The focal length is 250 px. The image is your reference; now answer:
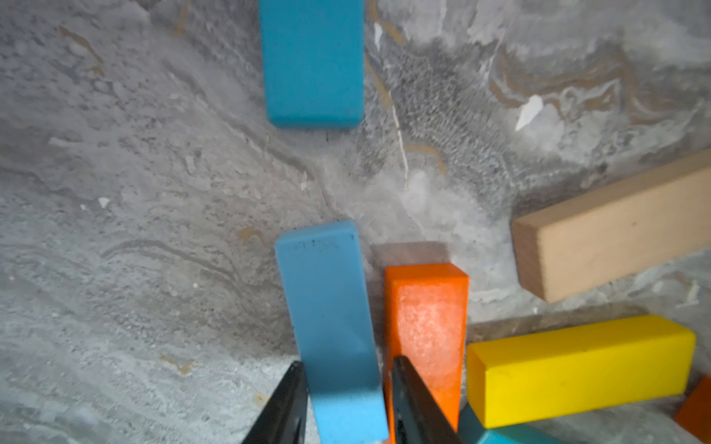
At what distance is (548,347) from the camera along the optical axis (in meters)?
0.105

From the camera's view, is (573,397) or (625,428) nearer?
(573,397)

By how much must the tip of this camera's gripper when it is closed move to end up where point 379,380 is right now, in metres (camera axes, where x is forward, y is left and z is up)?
(0.004, -0.012, -0.007)

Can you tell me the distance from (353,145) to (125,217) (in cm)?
8.5

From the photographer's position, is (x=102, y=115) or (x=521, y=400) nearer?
(x=102, y=115)

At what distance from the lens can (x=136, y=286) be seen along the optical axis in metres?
0.095

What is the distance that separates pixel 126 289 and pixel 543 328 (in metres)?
0.176

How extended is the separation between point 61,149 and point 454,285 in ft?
0.468

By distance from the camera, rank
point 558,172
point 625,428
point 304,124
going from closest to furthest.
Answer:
point 304,124 < point 558,172 < point 625,428

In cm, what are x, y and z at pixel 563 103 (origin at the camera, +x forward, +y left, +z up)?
(9.1, -7.9, 4.3)

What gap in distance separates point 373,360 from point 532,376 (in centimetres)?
6.6

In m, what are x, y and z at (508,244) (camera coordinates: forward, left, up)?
(0.102, -0.066, -0.006)

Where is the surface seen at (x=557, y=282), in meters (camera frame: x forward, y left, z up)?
(0.092, -0.077, -0.019)

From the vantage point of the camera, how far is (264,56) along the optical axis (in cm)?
6.8

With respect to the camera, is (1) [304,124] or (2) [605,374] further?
(2) [605,374]

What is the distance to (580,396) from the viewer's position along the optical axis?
0.346 feet

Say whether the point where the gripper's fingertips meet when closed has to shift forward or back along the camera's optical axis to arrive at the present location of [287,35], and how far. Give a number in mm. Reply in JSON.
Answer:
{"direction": "back", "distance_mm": 28}

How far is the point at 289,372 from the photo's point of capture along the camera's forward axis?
85mm

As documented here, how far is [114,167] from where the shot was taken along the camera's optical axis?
0.085 meters

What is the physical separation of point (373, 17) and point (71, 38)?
0.308ft

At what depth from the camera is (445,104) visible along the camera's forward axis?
0.088 m

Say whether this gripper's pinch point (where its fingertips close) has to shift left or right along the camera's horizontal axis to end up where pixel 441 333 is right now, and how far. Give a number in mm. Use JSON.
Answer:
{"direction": "right", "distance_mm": 37}

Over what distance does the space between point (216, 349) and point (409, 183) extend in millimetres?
100

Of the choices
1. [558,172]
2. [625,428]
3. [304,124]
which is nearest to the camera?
[304,124]

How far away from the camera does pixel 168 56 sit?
0.260ft

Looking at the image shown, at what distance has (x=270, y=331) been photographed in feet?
0.337

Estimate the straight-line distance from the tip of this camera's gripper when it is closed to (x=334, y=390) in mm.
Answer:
12
